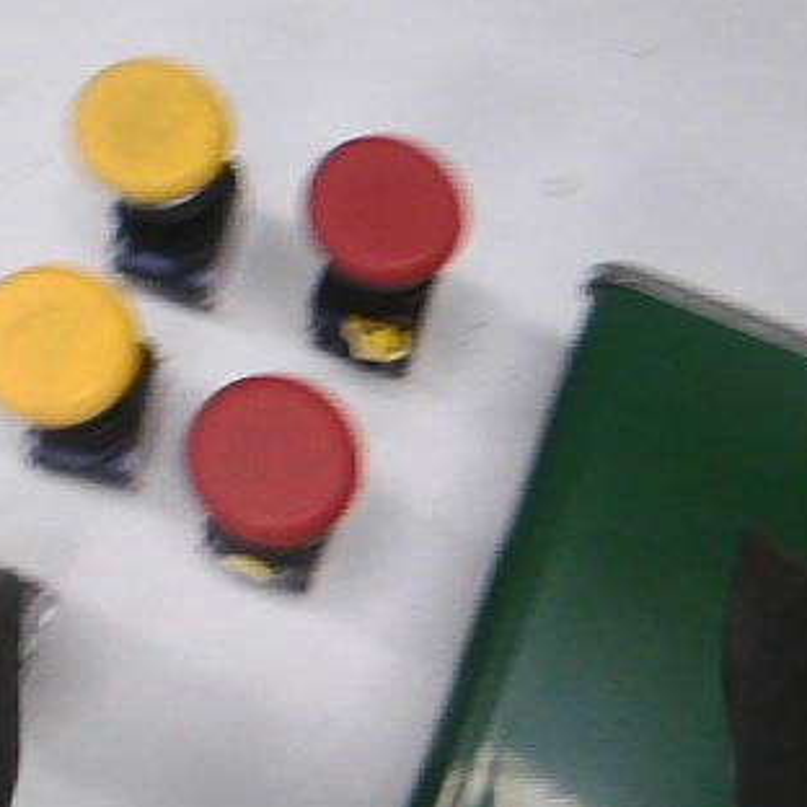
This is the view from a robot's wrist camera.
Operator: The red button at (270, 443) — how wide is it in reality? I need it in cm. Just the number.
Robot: 3.6
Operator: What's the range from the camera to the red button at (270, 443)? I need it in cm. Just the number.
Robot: 27.1
